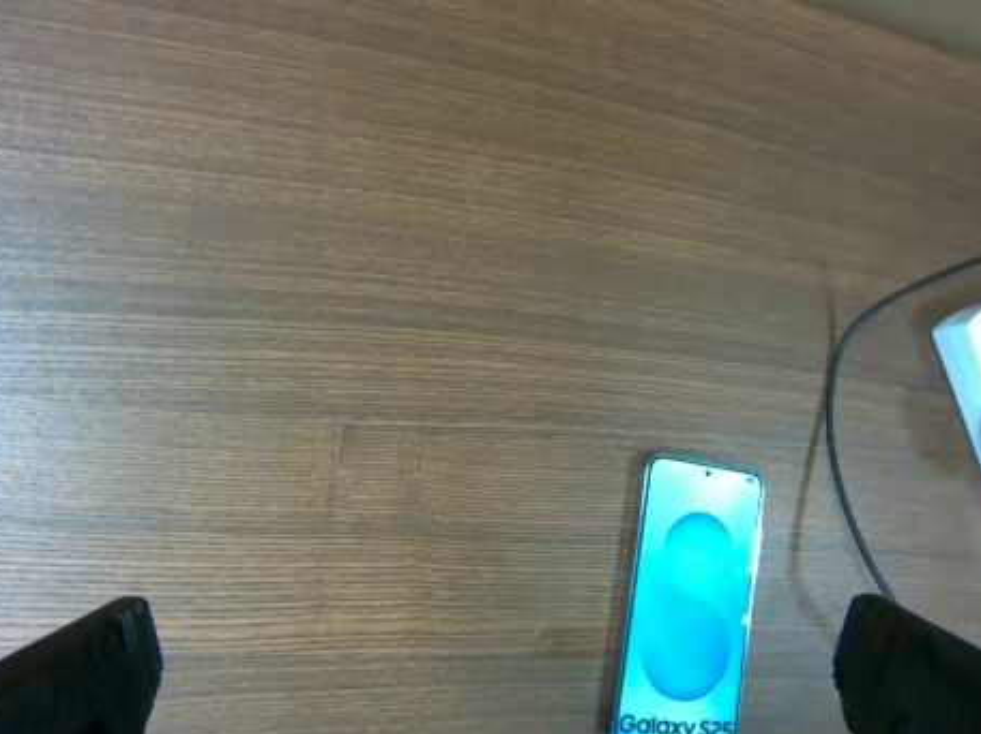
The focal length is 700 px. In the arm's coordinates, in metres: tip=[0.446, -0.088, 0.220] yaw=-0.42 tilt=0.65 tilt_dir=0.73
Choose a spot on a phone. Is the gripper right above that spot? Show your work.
Phone: at (683, 657)
Going straight down, the gripper lands at: (348, 523)
Error right in the picture ≈ 0.168 m
Error up in the picture ≈ -0.070 m
Picture right, in the arm's axes = (cos(yaw), sin(yaw)) = (cos(-0.42), sin(-0.42)) = (0.913, -0.408)
Picture up, in the arm's axes = (-sin(yaw), cos(yaw)) = (0.408, 0.913)
Move = error right * picture right + error up * picture up = 0.168 * (0.913, -0.408) + (-0.070) * (0.408, 0.913) = (0.125, -0.132) m
Target = tip + move = (0.446, -0.088) + (0.125, -0.132) = (0.571, -0.220) m
Length of the move = sqrt(0.125^2 + (-0.132)^2) = 0.182 m
Lined up (within 0.02 m)? 0.182 >= 0.02, so no
